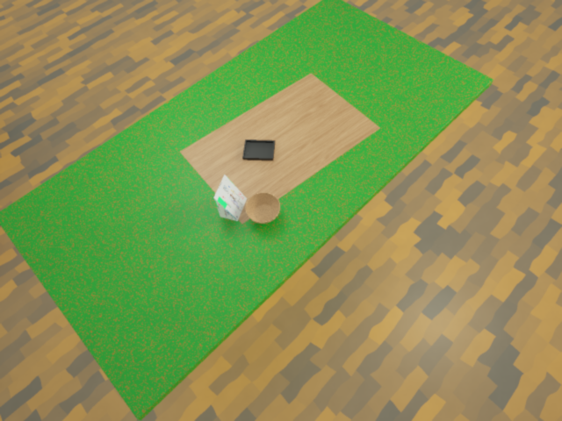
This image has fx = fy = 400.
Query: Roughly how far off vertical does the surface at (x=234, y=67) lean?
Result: Approx. 90 deg
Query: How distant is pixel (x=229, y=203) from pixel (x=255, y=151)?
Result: Approx. 21.4 cm
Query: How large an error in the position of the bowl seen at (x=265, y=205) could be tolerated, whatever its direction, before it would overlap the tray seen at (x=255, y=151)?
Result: Approx. 13.4 cm
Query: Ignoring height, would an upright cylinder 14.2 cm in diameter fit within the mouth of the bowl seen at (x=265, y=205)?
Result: Nope
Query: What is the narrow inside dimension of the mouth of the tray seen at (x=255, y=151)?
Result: Approx. 5.9 cm
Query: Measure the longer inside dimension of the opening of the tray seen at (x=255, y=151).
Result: Approx. 8.0 cm
